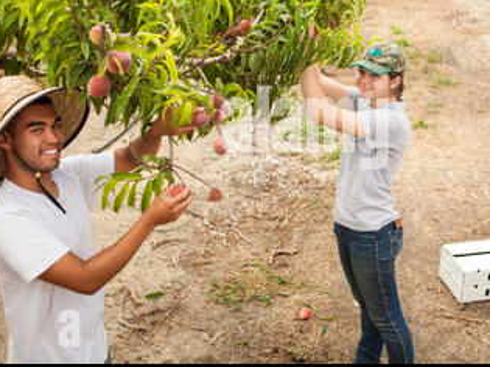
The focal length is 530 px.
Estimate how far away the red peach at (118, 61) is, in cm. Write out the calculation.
Edge pixels: (106, 62), (131, 62)
True size ≈ 7.9 cm
Apparent size = 131 - 106 = 25 px
Distance from the camera = focal length * true size / apparent size = 530 * 7.9 / 25 = 167.5 cm
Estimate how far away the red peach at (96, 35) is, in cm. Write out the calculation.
Edge pixels: (98, 24), (98, 45)
True size ≈ 6.4 cm
Apparent size = 45 - 24 = 21 px
Distance from the camera = focal length * true size / apparent size = 530 * 6.4 / 21 = 161.5 cm
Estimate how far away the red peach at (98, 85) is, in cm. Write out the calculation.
Edge pixels: (98, 75), (98, 98)
True size ≈ 7.6 cm
Apparent size = 98 - 75 = 23 px
Distance from the camera = focal length * true size / apparent size = 530 * 7.6 / 23 = 175.1 cm
